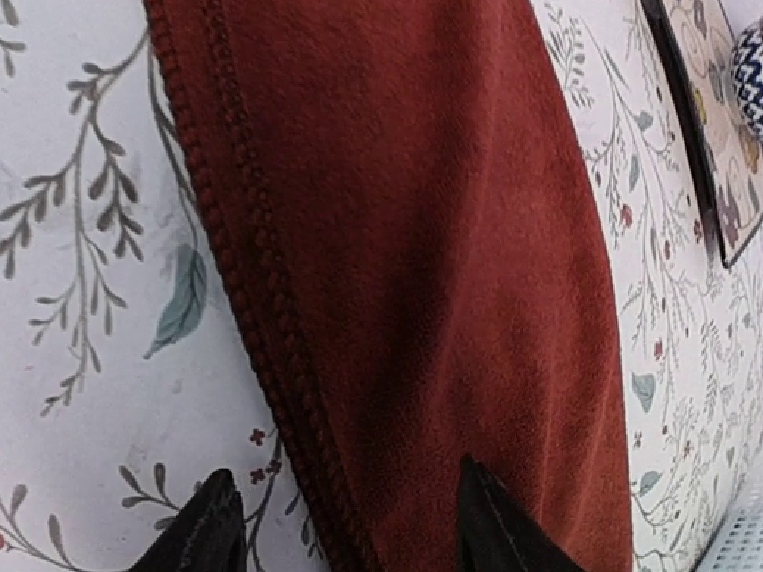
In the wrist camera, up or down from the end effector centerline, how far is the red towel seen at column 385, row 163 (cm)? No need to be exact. up: 5 centimeters
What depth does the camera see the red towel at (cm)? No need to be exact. 13 centimeters
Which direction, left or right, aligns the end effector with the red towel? right
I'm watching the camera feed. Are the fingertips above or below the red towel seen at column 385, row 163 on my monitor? below
